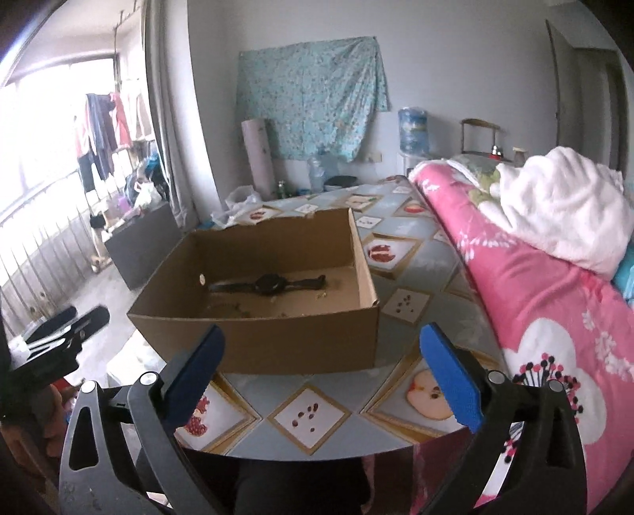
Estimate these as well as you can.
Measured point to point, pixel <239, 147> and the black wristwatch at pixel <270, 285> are 203 cm apart.
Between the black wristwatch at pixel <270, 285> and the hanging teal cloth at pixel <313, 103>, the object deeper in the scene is the hanging teal cloth.
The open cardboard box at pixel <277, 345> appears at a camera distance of 23 cm.
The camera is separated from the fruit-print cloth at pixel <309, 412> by 23 cm.
